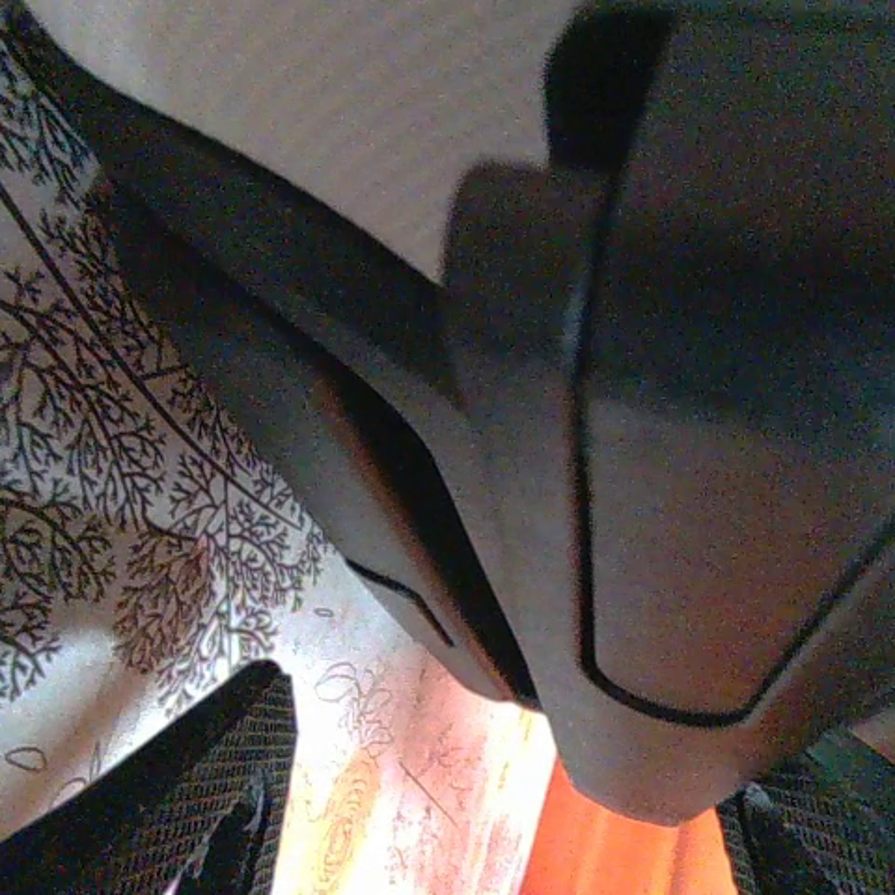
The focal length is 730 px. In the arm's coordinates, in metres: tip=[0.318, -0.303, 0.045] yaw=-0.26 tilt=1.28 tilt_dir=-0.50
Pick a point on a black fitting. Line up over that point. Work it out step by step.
Black fitting: pixel (765, 373)
Where the gripper would land: (210, 618)
Gap right in the image ≈ -0.018 m (as if seen from straight overhead; perspective puts the point's pixel right of the landing spot)
Gap up in the image ≈ 0.065 m
Image right, in the arm's axes = (cos(yaw), sin(yaw)) = (cos(-0.26), sin(-0.26)) = (0.966, -0.257)
Image up, in the arm's axes = (-sin(yaw), cos(yaw)) = (0.257, 0.966)
Move = gap right × image right + gap up × image up = -0.018 × (0.966, -0.257) + 0.065 × (0.257, 0.966) = (-0.001, 0.067) m
Target = tip + move = (0.318, -0.303) + (-0.001, 0.067) = (0.317, -0.236) m
Length of the move = √((-0.001)² + 0.067²) = 0.067 m
Lined up to begin with (within 0.02 m)? 0.067 ≥ 0.02, so no
